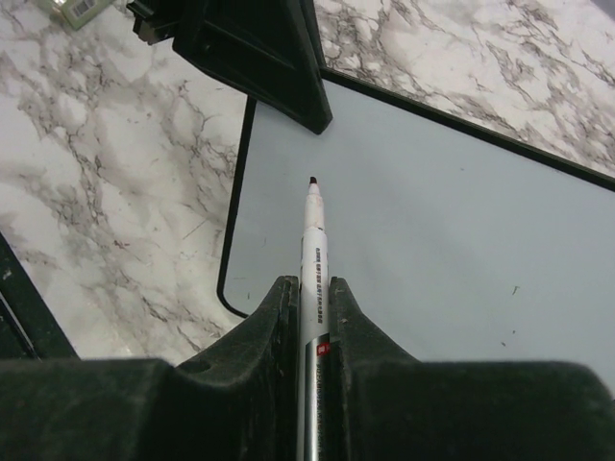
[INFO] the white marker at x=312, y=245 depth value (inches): 5.9
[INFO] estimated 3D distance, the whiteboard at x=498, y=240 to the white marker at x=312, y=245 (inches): 5.5
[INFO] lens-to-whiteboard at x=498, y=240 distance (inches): 9.3
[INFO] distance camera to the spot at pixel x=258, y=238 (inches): 11.5
